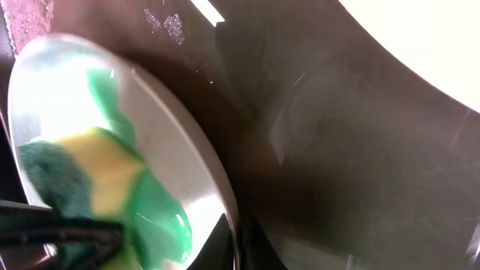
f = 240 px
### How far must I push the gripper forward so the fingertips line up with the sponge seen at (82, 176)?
approximately 2.0cm

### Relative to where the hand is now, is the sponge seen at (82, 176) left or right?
left

